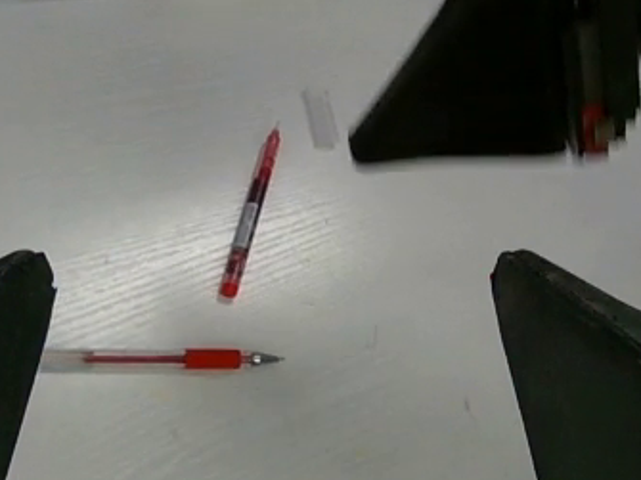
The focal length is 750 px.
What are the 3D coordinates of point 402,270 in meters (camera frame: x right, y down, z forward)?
(0.050, 0.018, 0.467)

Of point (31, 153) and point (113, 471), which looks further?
point (31, 153)

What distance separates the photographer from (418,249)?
1.567 ft

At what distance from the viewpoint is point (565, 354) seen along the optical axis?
11.5 centimetres

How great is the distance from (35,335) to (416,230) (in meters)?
0.359

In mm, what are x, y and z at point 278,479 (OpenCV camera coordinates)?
(-22, 121, 391)

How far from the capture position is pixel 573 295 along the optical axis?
0.115 metres

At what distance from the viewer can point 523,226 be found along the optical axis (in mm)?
516

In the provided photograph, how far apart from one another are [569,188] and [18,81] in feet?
1.247

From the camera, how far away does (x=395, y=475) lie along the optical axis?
41.4 cm

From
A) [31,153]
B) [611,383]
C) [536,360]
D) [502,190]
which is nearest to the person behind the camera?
[611,383]

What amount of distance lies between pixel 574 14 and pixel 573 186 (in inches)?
13.36

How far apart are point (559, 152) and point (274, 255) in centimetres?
21.2

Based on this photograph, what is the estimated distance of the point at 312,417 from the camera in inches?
16.13

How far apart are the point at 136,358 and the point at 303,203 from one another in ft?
0.456

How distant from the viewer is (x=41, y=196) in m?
0.402

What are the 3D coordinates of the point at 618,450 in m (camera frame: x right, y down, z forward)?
(0.038, 0.026, 0.097)

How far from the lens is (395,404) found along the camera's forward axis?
16.94 inches

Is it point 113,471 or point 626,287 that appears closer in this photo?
point 113,471

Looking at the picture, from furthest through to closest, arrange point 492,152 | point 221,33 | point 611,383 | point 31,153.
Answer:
point 221,33 → point 31,153 → point 492,152 → point 611,383

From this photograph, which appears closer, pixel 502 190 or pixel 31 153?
pixel 31 153

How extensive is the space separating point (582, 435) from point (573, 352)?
12 mm

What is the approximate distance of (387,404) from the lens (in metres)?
0.429
